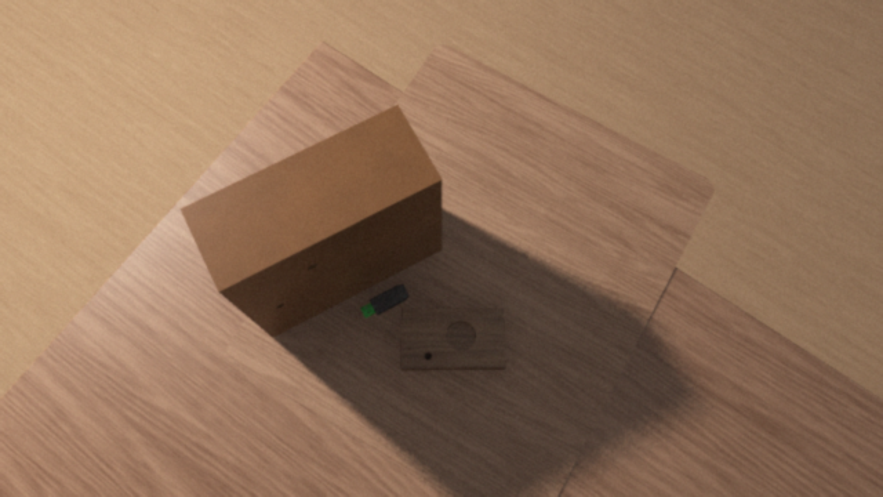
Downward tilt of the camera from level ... 72°
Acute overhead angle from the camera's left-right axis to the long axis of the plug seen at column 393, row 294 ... 29°
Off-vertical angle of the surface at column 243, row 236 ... 90°
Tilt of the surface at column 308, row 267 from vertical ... 0°
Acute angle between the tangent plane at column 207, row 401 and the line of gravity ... 90°
